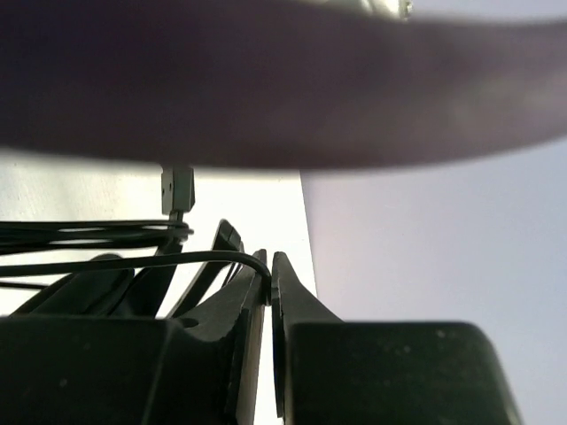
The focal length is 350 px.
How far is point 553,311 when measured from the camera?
0.502 metres

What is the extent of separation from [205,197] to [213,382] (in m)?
0.433

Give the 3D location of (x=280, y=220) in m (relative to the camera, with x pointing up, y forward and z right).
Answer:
(-0.004, 0.613, -0.006)

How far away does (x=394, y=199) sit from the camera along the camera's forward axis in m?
0.587

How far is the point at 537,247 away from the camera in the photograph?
1.610 feet

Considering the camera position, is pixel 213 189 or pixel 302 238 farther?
pixel 302 238

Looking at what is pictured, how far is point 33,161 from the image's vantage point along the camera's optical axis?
306 mm

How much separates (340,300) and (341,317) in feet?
0.130

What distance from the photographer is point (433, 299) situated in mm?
598

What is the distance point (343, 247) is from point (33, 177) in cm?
50.4

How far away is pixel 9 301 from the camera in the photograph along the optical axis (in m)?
0.294

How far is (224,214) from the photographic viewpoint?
50.2 centimetres

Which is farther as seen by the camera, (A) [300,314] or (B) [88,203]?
(B) [88,203]

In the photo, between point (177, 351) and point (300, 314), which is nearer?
point (177, 351)

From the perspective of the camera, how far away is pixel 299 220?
0.664 metres

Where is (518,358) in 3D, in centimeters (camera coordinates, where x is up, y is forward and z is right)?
(-22.4, 54.6, 37.4)

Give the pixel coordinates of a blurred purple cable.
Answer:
(267, 88)

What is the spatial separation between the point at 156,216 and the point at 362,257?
391 millimetres
